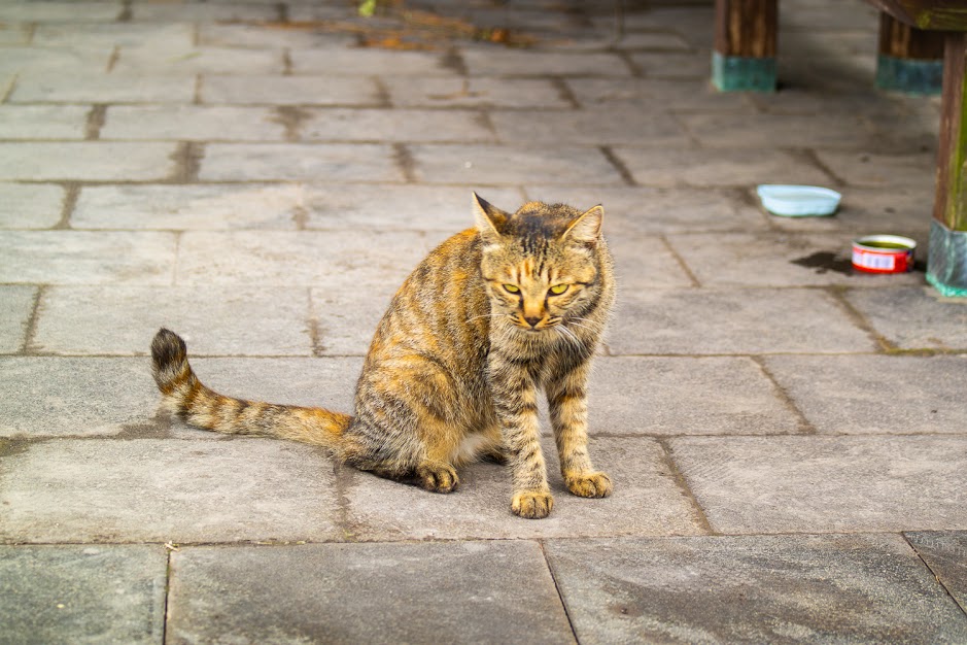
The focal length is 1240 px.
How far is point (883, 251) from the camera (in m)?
6.23
